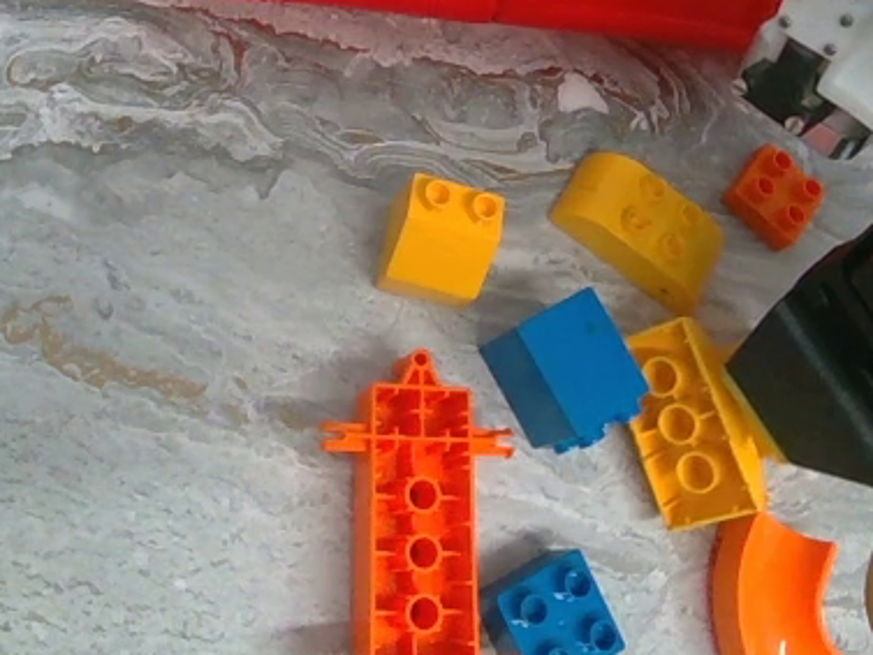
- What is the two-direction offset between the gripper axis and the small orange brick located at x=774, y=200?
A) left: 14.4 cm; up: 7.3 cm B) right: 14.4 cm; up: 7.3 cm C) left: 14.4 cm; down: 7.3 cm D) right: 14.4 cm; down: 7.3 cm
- D) right: 14.4 cm; down: 7.3 cm
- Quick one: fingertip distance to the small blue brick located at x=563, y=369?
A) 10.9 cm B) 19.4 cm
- B) 19.4 cm
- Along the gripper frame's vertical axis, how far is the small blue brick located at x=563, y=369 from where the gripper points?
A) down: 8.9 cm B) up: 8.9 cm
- A) down: 8.9 cm
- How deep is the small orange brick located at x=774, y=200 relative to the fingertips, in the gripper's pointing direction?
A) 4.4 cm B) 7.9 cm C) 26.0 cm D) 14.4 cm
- C) 26.0 cm
